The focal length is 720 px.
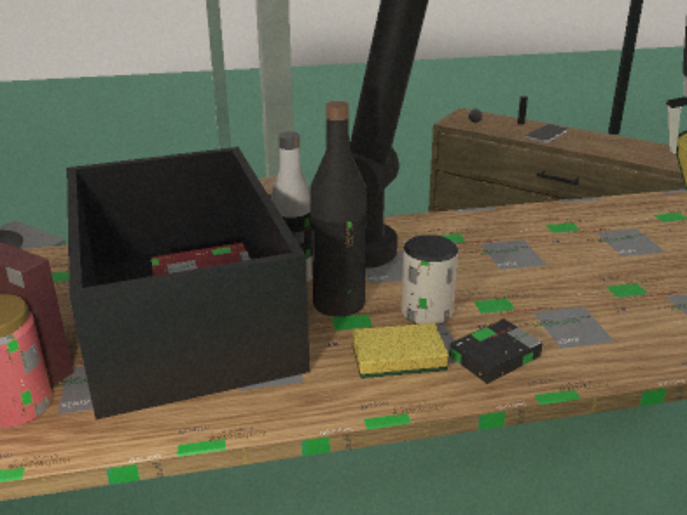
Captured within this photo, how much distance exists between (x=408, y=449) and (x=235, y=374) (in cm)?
111.1

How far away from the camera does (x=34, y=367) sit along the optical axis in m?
0.82

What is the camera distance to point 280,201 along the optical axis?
1041 millimetres

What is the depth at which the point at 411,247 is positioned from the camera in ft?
3.21

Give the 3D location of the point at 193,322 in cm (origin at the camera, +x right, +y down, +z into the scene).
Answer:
(-17.2, 7.4, 82.8)

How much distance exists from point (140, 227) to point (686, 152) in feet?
2.61

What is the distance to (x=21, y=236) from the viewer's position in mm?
1948

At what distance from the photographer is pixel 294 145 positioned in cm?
101.3

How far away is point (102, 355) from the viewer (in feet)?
2.65

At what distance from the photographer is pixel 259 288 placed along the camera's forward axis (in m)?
0.84

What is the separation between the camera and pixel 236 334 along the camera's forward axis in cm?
85.6

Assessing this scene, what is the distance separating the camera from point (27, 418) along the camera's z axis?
2.734 feet

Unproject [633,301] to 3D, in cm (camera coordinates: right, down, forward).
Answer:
(42.8, 6.4, 106.1)

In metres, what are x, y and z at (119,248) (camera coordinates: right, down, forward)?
(-0.357, -0.014, 1.151)

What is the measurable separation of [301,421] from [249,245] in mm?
368
